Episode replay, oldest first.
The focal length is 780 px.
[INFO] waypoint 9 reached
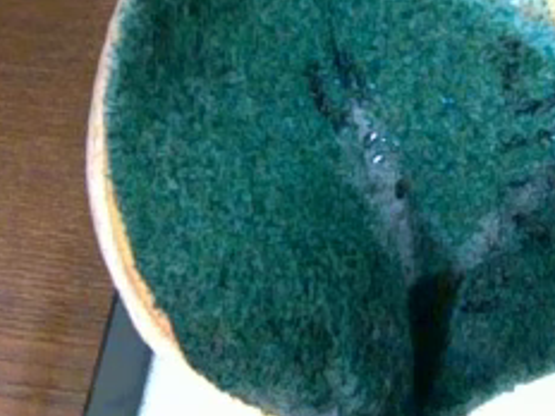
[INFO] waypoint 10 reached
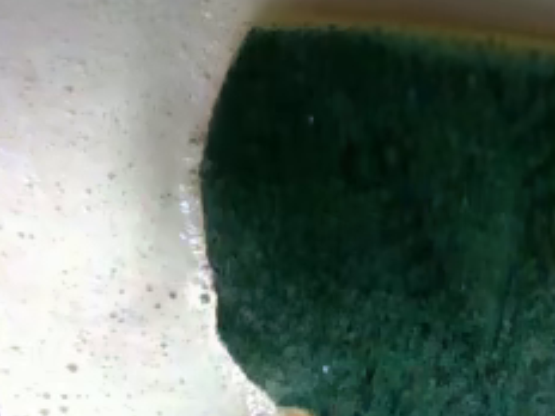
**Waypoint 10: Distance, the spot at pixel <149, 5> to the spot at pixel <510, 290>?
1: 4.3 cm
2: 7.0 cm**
2

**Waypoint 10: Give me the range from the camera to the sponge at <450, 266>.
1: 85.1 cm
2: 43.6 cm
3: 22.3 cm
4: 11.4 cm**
4

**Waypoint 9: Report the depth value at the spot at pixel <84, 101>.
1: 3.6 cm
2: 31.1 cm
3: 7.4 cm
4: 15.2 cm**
2

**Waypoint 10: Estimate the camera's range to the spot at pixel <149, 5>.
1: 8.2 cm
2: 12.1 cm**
2

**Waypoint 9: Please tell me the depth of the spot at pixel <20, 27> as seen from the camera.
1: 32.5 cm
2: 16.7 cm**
1

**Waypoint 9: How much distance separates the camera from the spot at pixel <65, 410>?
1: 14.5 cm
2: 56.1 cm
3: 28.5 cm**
3

